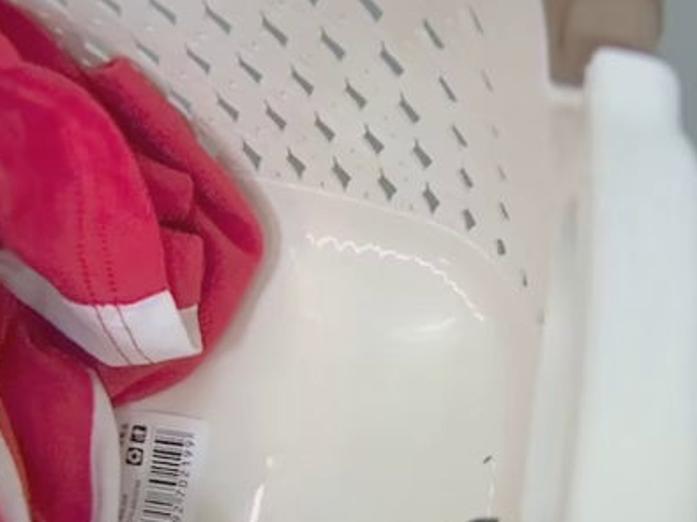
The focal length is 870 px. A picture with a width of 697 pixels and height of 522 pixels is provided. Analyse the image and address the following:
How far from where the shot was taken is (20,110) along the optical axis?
20.9 cm

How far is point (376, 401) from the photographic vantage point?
0.731 ft

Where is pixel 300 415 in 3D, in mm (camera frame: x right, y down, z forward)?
(-12, 39, 228)

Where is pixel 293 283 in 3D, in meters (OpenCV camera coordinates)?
(-0.013, 0.006, 0.231)

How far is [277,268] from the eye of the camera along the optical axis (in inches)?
9.14

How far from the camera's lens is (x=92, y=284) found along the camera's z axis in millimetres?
210

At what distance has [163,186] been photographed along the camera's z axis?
21.9cm

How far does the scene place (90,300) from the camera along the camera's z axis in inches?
8.32

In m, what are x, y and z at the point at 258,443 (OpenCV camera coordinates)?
(-0.023, 0.047, 0.229)

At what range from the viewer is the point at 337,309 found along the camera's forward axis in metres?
0.228

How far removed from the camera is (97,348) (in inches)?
8.71

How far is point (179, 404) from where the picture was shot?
235 millimetres
